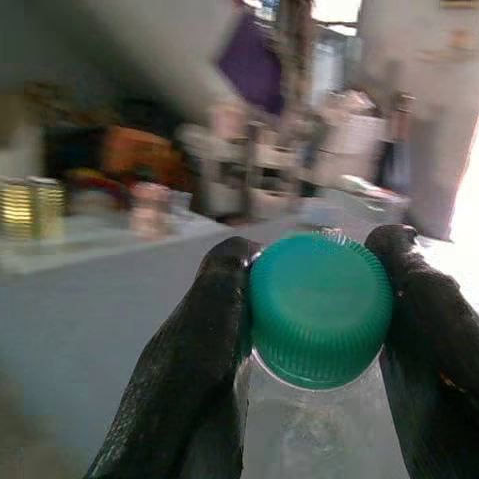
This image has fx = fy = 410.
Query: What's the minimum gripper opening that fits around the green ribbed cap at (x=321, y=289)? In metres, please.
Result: 0.026 metres wide.
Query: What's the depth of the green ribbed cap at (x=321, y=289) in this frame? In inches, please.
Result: The green ribbed cap at (x=321, y=289) sits about 3.1 inches away.
